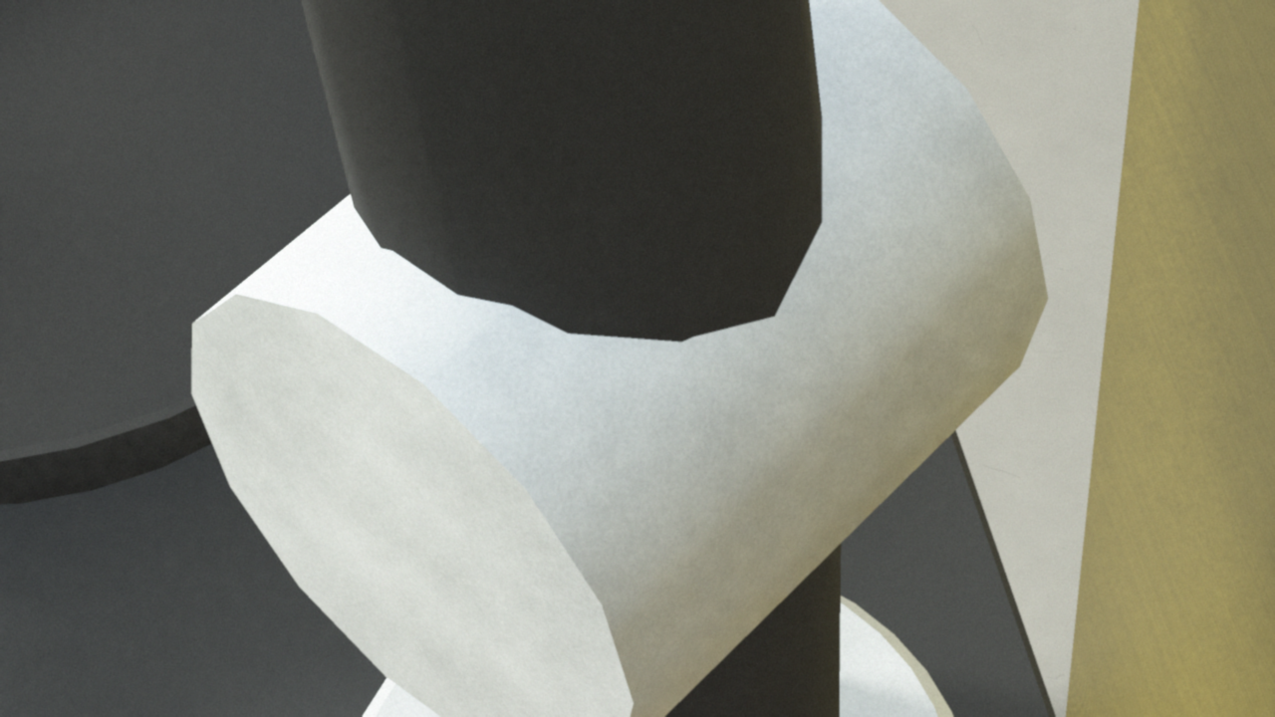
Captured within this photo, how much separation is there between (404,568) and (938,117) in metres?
0.114

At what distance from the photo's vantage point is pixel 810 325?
20.52 inches

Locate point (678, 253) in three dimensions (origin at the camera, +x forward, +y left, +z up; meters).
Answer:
(0.495, -0.006, 0.016)

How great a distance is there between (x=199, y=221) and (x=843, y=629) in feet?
0.709

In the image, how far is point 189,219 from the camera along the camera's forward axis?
2.679 feet

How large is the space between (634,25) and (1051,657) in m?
1.360

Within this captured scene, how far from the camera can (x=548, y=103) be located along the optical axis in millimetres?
470

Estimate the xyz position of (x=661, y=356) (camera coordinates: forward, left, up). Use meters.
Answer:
(0.506, -0.004, 0.000)

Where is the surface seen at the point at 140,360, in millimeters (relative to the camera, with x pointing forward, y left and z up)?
(788, 119, -1)

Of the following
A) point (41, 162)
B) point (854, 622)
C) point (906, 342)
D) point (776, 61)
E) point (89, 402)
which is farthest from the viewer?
point (41, 162)

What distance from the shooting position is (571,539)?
495mm

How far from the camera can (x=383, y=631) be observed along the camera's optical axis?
1.852 ft

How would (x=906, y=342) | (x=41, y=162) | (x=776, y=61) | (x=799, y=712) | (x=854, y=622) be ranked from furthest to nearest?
(x=41, y=162), (x=854, y=622), (x=799, y=712), (x=906, y=342), (x=776, y=61)

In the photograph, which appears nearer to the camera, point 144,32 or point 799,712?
point 799,712

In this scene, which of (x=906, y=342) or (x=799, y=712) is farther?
(x=799, y=712)

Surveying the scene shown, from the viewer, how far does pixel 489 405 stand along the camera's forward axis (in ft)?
1.622

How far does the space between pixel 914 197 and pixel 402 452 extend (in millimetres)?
93

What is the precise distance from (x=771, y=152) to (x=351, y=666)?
269 mm

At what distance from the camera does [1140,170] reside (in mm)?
1365

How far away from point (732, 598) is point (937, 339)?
57mm

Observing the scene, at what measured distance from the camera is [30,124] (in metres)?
0.840

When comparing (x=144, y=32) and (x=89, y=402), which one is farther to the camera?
(x=144, y=32)

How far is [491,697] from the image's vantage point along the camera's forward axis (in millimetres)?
550
